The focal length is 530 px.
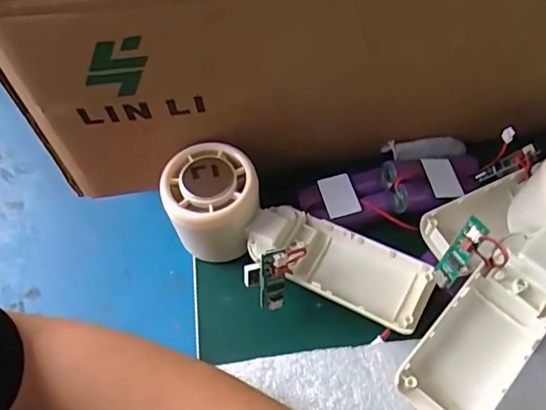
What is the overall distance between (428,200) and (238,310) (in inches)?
5.22

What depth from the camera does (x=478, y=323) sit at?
0.845ft

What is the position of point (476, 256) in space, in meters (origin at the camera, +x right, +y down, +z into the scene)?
(0.104, 0.026, 0.265)

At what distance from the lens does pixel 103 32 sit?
243mm

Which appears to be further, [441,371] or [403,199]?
[403,199]

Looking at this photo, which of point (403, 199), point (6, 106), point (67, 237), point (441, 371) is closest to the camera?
point (441, 371)

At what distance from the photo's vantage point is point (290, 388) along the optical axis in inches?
11.23

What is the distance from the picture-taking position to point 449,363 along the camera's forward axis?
0.811ft

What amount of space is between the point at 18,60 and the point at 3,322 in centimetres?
12.6

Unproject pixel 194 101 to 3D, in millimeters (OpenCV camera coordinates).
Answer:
(-42, -55, 290)

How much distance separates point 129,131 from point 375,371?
19.4 cm

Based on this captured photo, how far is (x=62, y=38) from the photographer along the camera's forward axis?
0.803 ft

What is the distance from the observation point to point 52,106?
28.8 centimetres

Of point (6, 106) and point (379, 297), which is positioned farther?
point (6, 106)

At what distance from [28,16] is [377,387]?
0.24 meters

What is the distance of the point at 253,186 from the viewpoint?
1.006ft

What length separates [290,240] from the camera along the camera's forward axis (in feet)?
1.02

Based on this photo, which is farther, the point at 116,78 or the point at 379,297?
the point at 379,297

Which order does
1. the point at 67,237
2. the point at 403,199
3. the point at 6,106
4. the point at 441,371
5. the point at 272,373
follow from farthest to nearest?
the point at 6,106 > the point at 67,237 > the point at 403,199 > the point at 272,373 > the point at 441,371

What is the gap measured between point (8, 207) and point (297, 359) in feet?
3.65

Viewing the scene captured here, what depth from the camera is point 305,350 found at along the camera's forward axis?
29.5cm

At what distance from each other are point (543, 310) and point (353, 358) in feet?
0.33

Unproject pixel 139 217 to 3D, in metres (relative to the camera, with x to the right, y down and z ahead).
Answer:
(-0.292, 0.029, 1.163)
